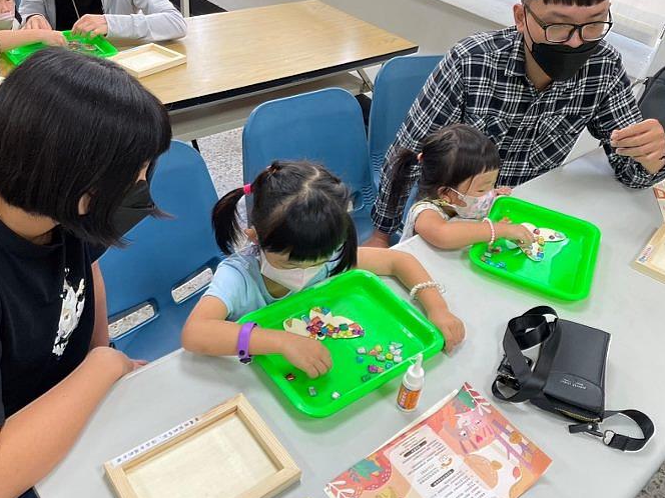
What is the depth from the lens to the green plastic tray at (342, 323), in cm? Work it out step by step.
Edge pixels: (267, 378), (404, 298)
Real size parallel to the image plane ≈ 29.2 cm
Apparent size = sqrt((404 - 267)^2 + (378 - 298)^2) = 159 px
Focal length ≈ 550 px
Distance = focal length * real size / apparent size = 550 * 29.2 / 159 = 101.0 cm
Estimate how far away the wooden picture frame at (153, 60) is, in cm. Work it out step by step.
Edge pixels: (110, 58), (186, 61)
Real size parallel to the image plane ≈ 27.3 cm
Apparent size = sqrt((186 - 110)^2 + (61 - 58)^2) = 76 px
Distance = focal length * real size / apparent size = 550 * 27.3 / 76 = 197.6 cm
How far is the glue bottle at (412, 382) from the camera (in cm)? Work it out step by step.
Edge pixels: (421, 354), (403, 411)
Real size parallel to the image plane ≈ 9.1 cm
Apparent size = sqrt((421 - 403)^2 + (411 - 354)^2) = 60 px
Distance = focal length * real size / apparent size = 550 * 9.1 / 60 = 83.4 cm
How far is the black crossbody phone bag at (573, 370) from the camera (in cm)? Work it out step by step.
Edge pixels: (500, 360), (654, 428)
Real size parallel to the image plane ≈ 28.2 cm
Apparent size = sqrt((654 - 500)^2 + (428 - 360)^2) = 168 px
Distance = focal length * real size / apparent size = 550 * 28.2 / 168 = 92.3 cm
